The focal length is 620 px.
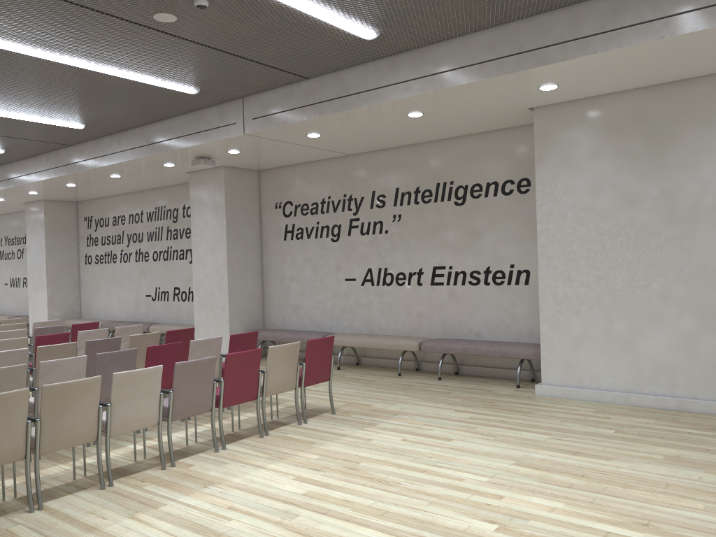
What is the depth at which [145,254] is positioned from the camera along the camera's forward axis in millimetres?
14094

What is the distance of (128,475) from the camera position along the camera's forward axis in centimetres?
508

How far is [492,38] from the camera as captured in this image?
6213 millimetres

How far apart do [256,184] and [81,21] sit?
6.02m

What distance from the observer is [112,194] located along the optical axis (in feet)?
48.0

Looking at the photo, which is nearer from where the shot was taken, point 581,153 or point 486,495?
point 486,495

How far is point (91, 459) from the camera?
5574 millimetres

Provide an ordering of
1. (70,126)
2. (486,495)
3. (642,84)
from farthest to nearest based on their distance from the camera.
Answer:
(70,126), (642,84), (486,495)

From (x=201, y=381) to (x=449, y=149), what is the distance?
5.42m

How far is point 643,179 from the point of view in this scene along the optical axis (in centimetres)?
681

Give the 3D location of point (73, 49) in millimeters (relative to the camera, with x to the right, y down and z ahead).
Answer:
(-2953, -2283, 6442)

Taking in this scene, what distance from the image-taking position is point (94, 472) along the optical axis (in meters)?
5.20

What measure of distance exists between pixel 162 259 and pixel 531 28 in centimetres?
999

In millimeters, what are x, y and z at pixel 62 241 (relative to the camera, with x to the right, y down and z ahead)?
(-7407, -689, 15546)

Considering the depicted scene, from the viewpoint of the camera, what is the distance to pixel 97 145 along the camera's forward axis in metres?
10.8

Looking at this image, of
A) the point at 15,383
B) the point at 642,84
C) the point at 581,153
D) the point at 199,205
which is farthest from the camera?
the point at 199,205

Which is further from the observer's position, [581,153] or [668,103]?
[581,153]

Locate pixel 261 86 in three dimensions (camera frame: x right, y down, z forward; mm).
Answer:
(-1237, -2350, 7975)

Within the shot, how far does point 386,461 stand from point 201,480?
4.97 feet

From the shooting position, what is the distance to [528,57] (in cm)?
599

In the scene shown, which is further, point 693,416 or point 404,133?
point 404,133

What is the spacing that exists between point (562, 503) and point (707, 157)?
164 inches

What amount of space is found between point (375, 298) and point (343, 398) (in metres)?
2.70
